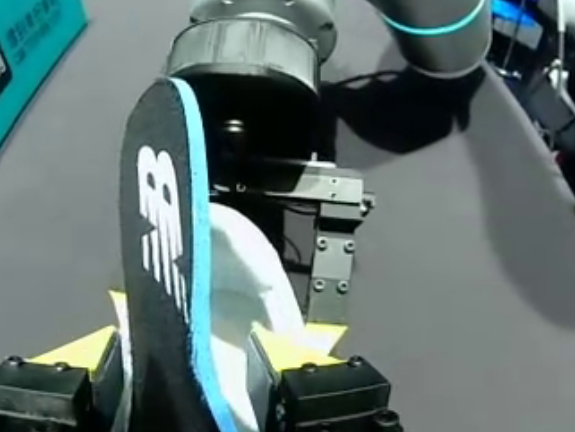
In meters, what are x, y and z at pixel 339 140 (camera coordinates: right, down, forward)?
(0.049, -0.067, 0.339)

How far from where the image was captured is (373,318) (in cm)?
24.0

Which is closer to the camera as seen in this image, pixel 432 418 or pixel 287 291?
pixel 287 291

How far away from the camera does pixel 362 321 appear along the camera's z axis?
23.8 cm

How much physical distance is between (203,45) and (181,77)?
1.5 cm

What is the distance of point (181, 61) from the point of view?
131 mm

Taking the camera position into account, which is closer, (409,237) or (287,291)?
(287,291)

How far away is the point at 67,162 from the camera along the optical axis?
0.996 ft

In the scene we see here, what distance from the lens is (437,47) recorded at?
0.261 m

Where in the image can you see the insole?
(160, 216)

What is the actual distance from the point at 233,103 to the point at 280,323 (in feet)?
0.284

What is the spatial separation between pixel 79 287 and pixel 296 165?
172mm

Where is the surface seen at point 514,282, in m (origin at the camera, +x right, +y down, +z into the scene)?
(0.184, 0.053, 0.260)

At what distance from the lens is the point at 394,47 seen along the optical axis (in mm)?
461

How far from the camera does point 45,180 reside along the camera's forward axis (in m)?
0.289

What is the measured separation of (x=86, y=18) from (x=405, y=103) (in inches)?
19.15

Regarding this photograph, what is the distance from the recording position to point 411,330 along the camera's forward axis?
0.236m

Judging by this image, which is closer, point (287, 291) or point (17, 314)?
point (287, 291)
